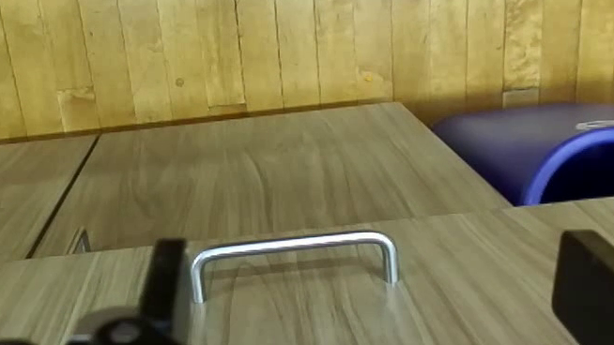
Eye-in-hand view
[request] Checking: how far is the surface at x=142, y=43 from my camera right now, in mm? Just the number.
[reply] 1027
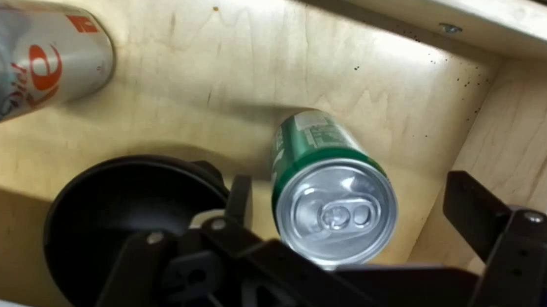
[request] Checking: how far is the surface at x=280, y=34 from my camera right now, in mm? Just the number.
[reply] 228
